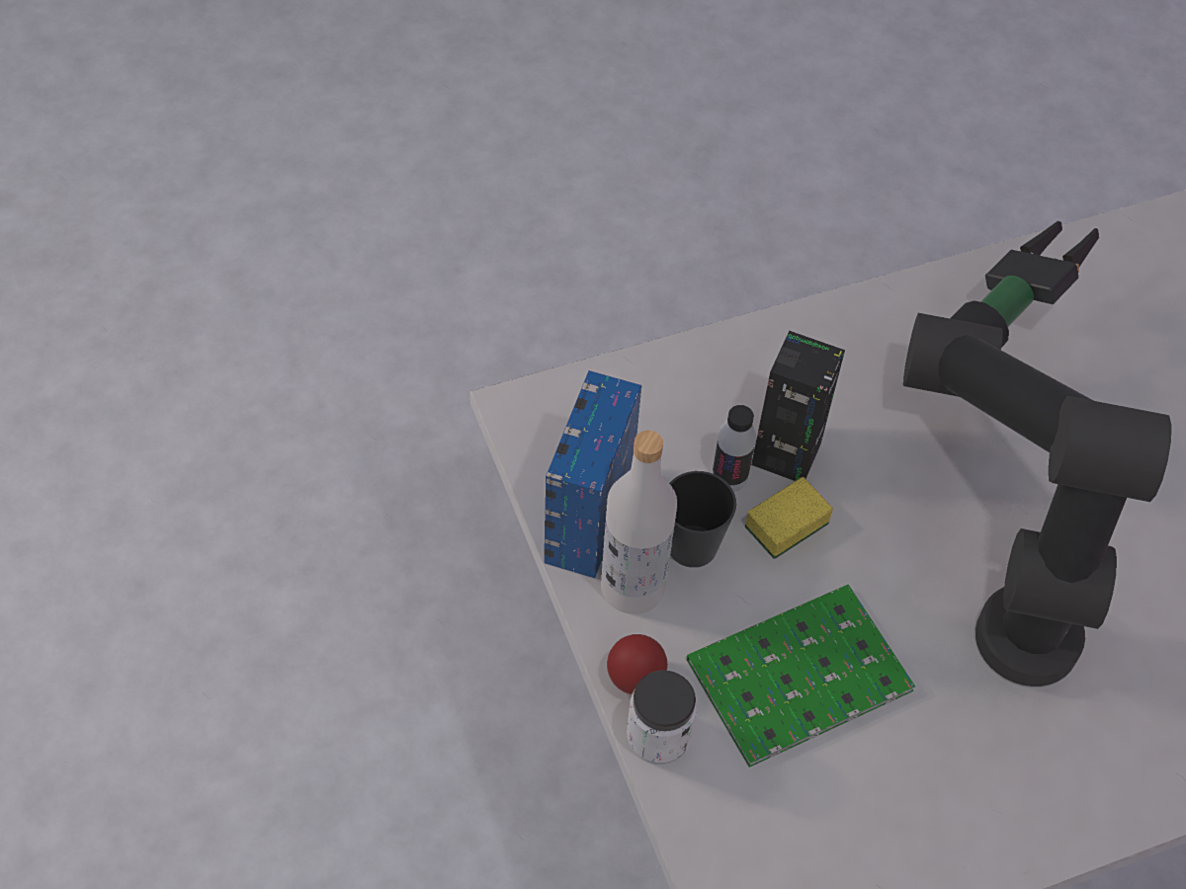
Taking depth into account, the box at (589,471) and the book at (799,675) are 0.3 metres apart.
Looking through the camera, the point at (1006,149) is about 3.3 metres away.
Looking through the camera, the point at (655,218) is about 3.1 metres away.
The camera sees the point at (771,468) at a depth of 2.1 metres.
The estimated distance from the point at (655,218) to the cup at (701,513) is 1.2 metres.
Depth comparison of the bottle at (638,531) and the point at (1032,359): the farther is the point at (1032,359).
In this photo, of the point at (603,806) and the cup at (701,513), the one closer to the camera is the cup at (701,513).
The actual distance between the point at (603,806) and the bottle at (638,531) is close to 0.8 metres.
